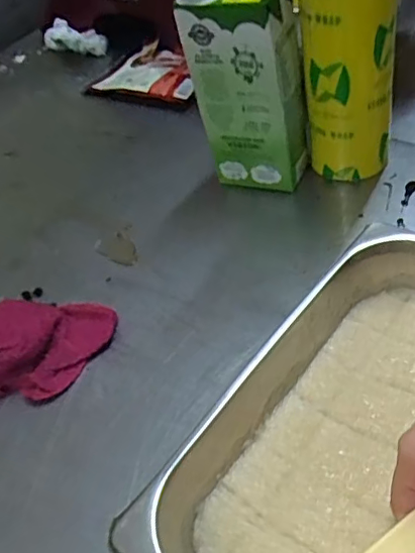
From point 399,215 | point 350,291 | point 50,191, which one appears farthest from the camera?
point 50,191

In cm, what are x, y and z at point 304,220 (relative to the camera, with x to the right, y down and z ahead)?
(10.7, -5.9, 61.5)

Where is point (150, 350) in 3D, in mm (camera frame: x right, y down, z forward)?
(-49, 68, 510)

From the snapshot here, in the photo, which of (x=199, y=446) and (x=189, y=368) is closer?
(x=199, y=446)

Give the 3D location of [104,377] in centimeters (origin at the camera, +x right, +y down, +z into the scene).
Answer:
(-8.7, 8.9, 49.6)

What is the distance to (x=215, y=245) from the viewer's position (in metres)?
0.596

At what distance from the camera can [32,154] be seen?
2.524 ft

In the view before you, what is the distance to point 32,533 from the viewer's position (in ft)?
1.347

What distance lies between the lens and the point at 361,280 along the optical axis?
45.7cm

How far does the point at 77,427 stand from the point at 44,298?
16.5cm

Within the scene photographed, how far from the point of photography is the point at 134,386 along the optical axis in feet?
1.584

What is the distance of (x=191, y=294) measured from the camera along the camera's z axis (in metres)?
0.551

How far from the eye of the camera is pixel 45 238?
2.116 feet

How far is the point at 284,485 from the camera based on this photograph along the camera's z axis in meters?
0.363

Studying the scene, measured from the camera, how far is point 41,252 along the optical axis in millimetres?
631

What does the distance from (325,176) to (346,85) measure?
4.34 inches

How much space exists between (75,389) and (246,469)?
7.25 inches

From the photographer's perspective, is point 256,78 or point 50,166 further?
point 50,166

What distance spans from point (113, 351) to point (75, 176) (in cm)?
28.2

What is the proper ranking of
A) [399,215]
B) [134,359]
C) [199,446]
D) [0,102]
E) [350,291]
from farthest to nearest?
[0,102] > [399,215] > [134,359] > [350,291] > [199,446]

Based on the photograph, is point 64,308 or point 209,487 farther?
point 64,308

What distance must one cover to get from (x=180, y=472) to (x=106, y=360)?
0.597 ft

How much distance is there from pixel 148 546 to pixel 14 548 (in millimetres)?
150
